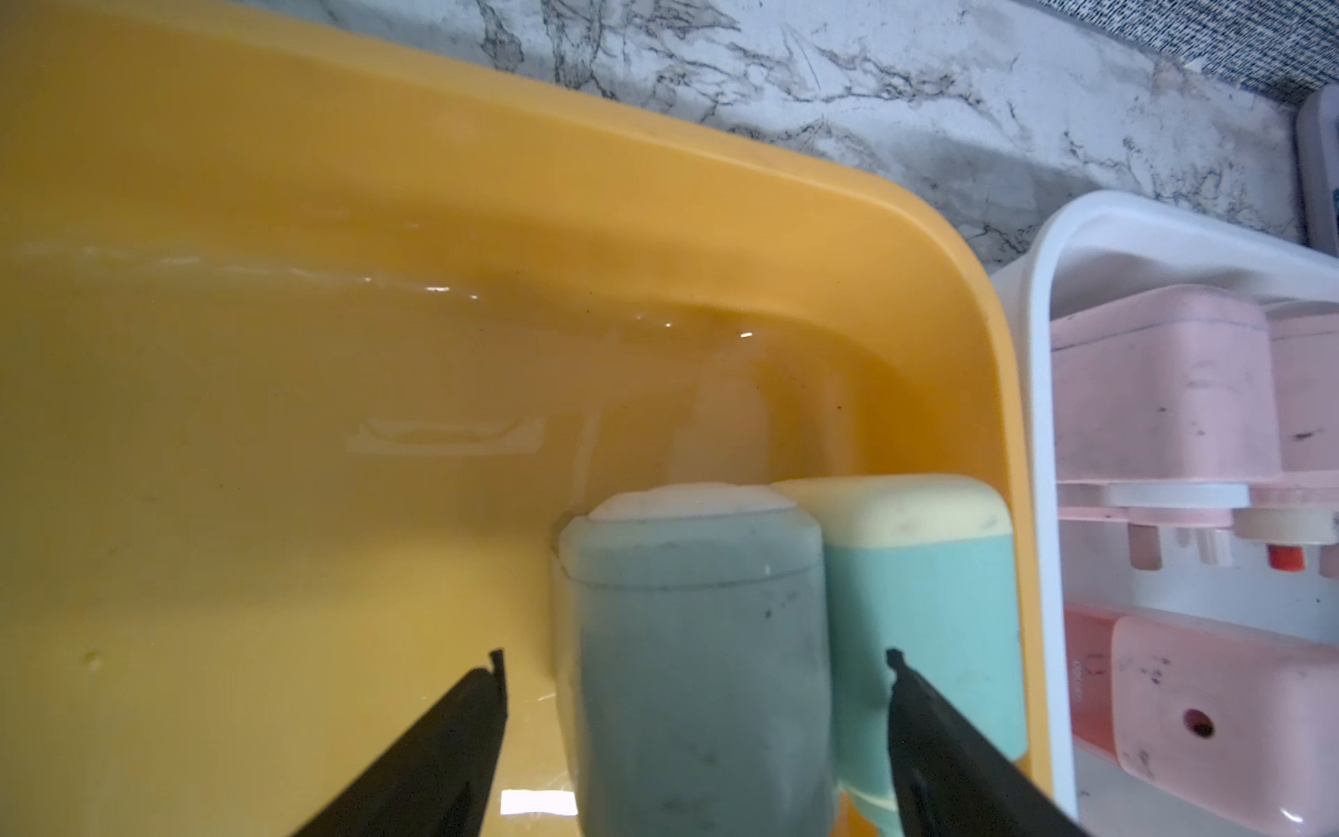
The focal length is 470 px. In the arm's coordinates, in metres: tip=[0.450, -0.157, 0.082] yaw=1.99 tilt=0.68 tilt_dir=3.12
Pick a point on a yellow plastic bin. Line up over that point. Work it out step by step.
Yellow plastic bin: at (397, 298)
Going straight down, the gripper lands at: (684, 691)
Error right in the image ~ -0.073 m
Error up in the image ~ 0.095 m
Image right, in the arm's axes = (cos(yaw), sin(yaw)) = (cos(1.99), sin(1.99)) = (-0.407, 0.913)
Image up, in the arm's axes = (-sin(yaw), cos(yaw)) = (-0.913, -0.407)
Move = error right * image right + error up * image up = -0.073 * (-0.407, 0.913) + 0.095 * (-0.913, -0.407) = (-0.057, -0.105) m
Target = tip + move = (0.450, -0.157) + (-0.057, -0.105) = (0.393, -0.262) m
Length of the move = sqrt((-0.057)**2 + (-0.105)**2) = 0.119 m
Lined up already (within 0.02 m)? 0.119 >= 0.02, so no
